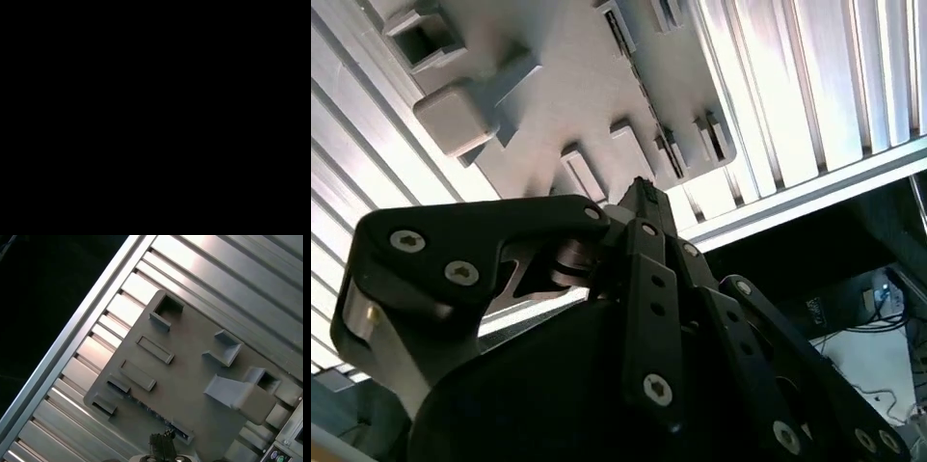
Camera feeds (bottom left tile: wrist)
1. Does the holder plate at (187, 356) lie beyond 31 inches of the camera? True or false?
false
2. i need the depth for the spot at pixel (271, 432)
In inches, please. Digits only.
13.3
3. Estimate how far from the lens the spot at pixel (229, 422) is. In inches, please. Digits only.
13.1
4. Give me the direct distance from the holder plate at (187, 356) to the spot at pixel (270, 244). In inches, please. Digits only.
8.4
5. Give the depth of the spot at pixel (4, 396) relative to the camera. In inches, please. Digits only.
44.4
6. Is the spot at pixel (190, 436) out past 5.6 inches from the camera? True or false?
true
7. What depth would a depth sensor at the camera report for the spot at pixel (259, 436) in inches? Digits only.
13.3
